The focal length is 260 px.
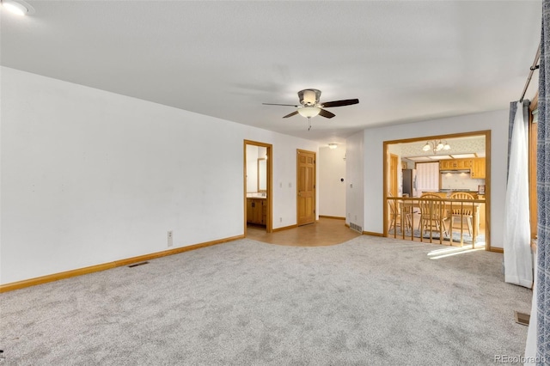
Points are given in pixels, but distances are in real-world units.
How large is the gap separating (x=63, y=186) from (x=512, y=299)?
537cm

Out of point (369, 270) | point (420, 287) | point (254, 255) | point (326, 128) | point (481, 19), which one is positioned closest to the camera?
point (481, 19)

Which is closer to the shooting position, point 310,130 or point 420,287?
point 420,287

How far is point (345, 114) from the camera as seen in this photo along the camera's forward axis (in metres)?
4.70

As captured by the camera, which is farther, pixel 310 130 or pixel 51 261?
pixel 310 130

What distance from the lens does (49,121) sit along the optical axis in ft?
10.5

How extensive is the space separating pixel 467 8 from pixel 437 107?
9.13 ft

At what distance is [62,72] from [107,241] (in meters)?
2.24

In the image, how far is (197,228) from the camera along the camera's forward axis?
15.6 feet

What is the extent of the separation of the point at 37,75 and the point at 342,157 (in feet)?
24.7

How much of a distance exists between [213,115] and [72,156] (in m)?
2.35

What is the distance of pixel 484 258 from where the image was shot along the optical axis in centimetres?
413

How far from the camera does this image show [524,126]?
3199mm

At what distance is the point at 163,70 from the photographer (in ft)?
9.64

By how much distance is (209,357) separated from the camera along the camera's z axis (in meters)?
1.78

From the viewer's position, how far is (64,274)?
3.23 metres

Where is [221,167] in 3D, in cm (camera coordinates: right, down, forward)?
(-109, -31, 520)

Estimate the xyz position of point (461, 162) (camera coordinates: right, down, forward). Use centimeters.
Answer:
(701, -76, 958)

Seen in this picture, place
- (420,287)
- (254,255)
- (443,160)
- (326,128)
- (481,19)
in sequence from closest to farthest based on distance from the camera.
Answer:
(481,19) < (420,287) < (254,255) < (326,128) < (443,160)

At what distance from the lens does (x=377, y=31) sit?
2.16 m

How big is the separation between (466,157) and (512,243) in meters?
7.61

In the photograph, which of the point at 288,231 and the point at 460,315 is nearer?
the point at 460,315

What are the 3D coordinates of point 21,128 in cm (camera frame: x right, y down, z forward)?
(-298, -64, 299)
